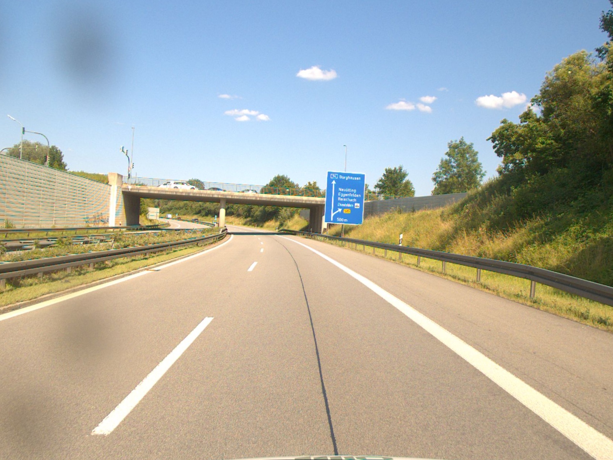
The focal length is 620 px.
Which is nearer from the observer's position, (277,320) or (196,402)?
(196,402)

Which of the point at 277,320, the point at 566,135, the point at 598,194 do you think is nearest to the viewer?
the point at 277,320

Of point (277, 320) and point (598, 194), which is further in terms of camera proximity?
point (598, 194)

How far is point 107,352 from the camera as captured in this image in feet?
25.7

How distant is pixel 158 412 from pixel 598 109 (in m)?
22.3

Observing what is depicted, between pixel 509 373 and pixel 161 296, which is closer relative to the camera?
pixel 509 373

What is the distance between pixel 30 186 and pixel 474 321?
174 ft

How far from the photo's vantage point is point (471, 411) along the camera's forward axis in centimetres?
525

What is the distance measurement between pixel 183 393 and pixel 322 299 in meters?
7.70

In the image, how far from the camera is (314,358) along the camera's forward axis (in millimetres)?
7295

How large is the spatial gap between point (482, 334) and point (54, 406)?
590cm

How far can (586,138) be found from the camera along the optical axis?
91.6 feet

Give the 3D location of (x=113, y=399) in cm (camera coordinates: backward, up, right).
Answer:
(-566, -147, -176)

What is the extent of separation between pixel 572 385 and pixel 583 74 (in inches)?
921

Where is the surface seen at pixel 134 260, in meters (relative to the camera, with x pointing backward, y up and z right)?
(-23.34, -1.10, -6.47)

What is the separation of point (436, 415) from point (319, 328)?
4.47 meters

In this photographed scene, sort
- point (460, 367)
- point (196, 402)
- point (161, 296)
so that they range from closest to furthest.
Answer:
point (196, 402) → point (460, 367) → point (161, 296)

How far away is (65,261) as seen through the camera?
15542 mm

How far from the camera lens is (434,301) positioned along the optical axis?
42.9ft

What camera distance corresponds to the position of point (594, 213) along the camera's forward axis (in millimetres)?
22491

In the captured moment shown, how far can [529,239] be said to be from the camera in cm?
2412

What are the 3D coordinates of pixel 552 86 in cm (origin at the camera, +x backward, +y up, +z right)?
(-3320, 737, 1325)

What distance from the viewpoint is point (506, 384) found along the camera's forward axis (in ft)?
20.0
